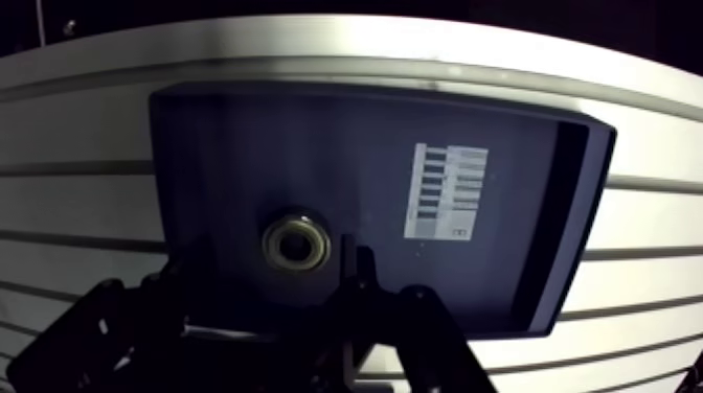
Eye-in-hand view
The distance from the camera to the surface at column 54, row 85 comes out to 17.7 centimeters.
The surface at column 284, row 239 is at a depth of 19.8 centimeters.
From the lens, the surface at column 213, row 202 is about 19.6 centimeters away.
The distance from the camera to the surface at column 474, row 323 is 21.5 centimeters.
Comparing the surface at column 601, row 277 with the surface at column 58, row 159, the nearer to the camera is the surface at column 58, row 159.
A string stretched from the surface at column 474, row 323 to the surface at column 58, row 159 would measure 26.4 centimeters.
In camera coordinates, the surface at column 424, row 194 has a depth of 19.3 centimeters.
